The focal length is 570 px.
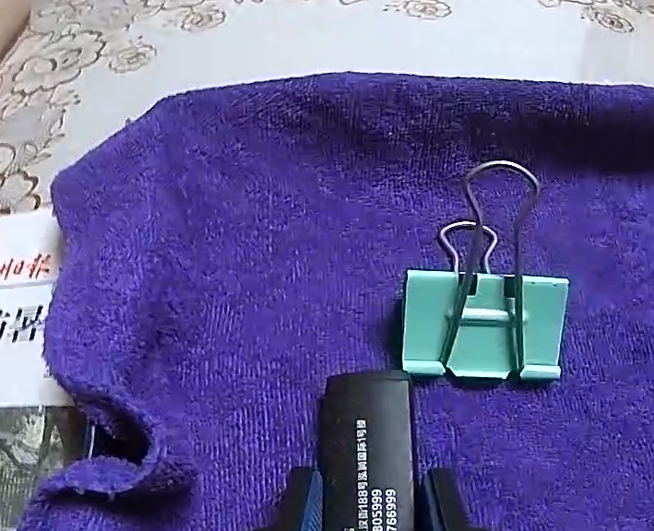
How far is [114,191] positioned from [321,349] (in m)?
0.070

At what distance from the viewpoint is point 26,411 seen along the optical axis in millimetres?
144

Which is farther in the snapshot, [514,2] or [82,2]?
[82,2]

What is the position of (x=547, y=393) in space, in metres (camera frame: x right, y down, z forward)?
(0.057, 0.032, 0.135)

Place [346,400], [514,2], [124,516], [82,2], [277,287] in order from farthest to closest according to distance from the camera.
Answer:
[82,2] → [514,2] → [277,287] → [346,400] → [124,516]

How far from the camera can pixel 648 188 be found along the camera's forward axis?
18.1 centimetres

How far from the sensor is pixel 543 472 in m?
0.123

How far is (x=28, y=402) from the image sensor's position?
146mm

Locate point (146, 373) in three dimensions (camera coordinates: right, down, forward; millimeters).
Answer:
(-42, 24, 124)

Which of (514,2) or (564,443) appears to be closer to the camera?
(564,443)

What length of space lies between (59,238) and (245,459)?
0.355 ft

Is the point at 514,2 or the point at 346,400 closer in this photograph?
the point at 346,400

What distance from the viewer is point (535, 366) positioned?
0.134 meters

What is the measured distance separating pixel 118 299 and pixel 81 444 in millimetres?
46

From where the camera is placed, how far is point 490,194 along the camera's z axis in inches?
6.96

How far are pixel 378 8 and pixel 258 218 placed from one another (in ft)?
0.559

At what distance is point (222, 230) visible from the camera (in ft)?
0.521

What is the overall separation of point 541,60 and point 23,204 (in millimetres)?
234

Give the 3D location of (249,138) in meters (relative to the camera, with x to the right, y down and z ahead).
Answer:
(-0.023, -0.038, 0.167)

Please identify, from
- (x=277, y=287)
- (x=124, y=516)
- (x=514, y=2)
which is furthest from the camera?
(x=514, y=2)

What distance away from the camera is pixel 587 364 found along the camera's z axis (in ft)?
0.458

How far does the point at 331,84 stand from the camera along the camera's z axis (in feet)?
0.548

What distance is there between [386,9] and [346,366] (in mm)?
209
